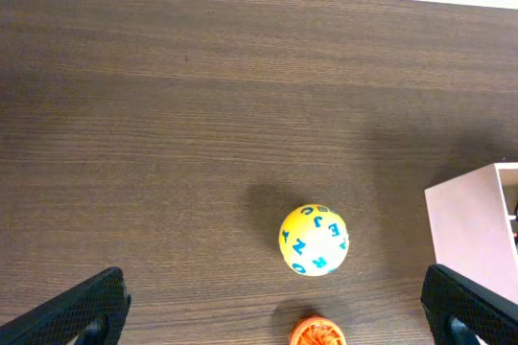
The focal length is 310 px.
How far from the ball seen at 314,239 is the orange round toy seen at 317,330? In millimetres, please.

91mm

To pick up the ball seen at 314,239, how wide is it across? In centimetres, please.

6.3cm

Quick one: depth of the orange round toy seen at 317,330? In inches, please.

11.4in

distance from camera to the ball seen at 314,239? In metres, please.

0.271m

